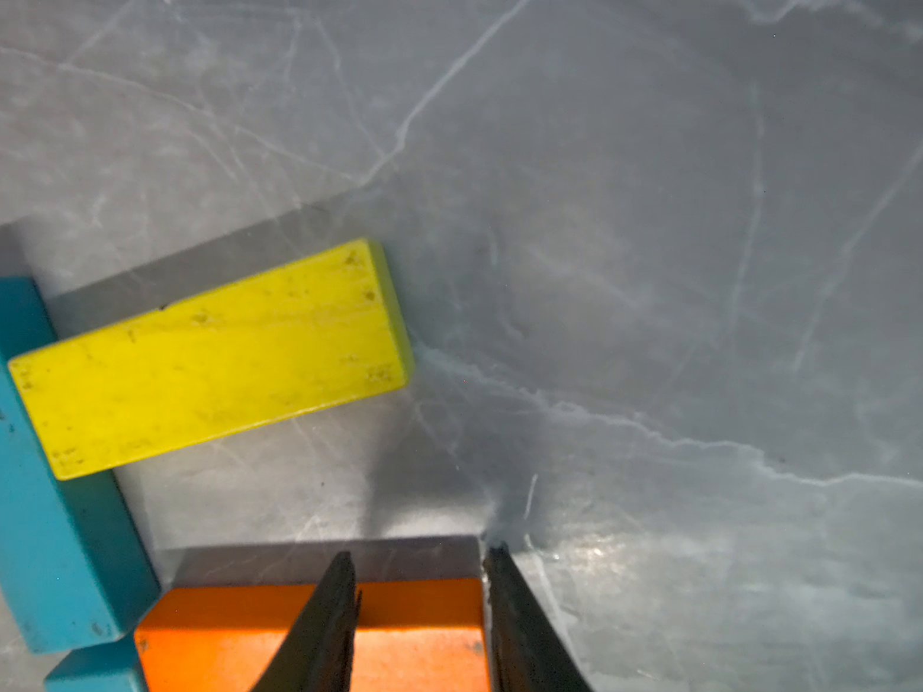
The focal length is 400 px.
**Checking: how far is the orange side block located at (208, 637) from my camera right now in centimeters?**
10

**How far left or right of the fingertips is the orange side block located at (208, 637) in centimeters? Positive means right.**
-5

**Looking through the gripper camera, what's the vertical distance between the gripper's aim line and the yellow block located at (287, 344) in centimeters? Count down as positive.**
-5

